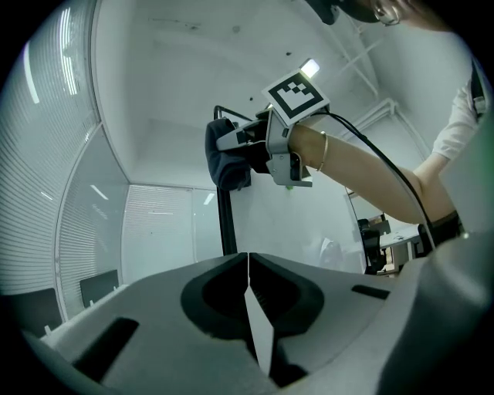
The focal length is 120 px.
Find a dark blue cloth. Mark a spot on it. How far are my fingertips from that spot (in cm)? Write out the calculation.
Where the fingertips would meet: pixel (255, 251), depth ~ 11.0 cm
Dark blue cloth: pixel (228, 167), depth ~ 17.4 cm
Forward = object depth - fingertip depth = 17.4 - 11.0 = 6.4 cm
Right of the fingertips ~ -3.6 cm
Down from the fingertips ~ -10.0 cm
Straight-line distance = sqrt(forward**2 + right**2 + down**2) = sqrt(6.4**2 + (-3.6)**2 + (-10.0)**2) = 12.4 cm
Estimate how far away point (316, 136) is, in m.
0.144
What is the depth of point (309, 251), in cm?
26.8
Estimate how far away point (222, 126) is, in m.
0.191
